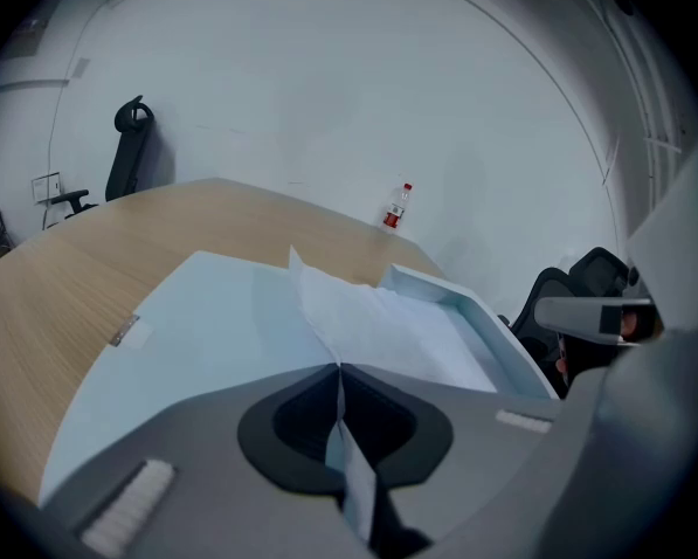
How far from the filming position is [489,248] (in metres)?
0.88

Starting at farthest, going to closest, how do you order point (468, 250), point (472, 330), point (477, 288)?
point (477, 288)
point (468, 250)
point (472, 330)

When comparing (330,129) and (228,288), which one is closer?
(228,288)

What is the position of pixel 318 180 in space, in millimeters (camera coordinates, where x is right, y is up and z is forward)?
(-127, 424, 688)

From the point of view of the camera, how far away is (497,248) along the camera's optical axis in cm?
88.4

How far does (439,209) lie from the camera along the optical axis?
769 mm

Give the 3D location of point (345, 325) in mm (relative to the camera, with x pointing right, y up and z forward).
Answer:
(-4, -51, 190)

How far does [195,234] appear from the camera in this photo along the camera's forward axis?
9.58 inches

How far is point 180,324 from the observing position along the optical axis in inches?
4.89

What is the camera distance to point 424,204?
0.76 m

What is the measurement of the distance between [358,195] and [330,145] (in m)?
0.24

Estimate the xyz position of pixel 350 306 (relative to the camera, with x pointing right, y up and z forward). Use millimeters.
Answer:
(2, -35, 219)

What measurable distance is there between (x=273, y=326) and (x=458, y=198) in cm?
94.6

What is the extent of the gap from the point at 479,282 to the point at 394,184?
0.85 metres

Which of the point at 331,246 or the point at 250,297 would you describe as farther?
the point at 331,246

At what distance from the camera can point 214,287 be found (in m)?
0.18

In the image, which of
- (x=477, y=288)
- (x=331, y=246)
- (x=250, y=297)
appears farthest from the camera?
(x=477, y=288)

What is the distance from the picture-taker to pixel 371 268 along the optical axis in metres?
0.39

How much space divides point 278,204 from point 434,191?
0.67 meters

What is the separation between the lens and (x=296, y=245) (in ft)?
1.14

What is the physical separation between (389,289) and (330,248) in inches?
6.88

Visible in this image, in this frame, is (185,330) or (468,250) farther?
(468,250)

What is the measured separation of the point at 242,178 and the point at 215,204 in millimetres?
388
